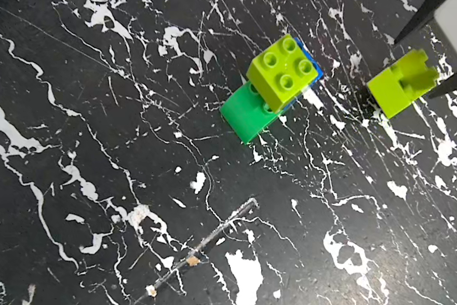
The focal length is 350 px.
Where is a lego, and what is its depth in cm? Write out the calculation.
Location: (405, 79)
Endpoints: (391, 64), (416, 99)
Size in pixels = sqrt((416 - 391)**2 + (99 - 64)**2) = 43 px
Actual size ~ 3.1 cm
Distance from the camera = focal length * actual size / size in pixels = 350 * 3.1 / 43 = 25.2 cm
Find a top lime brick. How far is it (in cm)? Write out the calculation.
Location: (281, 70)
Endpoints: (258, 91), (305, 55)
Size in pixels = sqrt((305 - 258)**2 + (91 - 55)**2) = 59 px
Actual size ~ 3.6 cm
Distance from the camera = focal length * actual size / size in pixels = 350 * 3.6 / 59 = 21.4 cm
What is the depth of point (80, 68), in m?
0.246
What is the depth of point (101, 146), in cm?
24.3
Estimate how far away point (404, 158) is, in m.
0.294
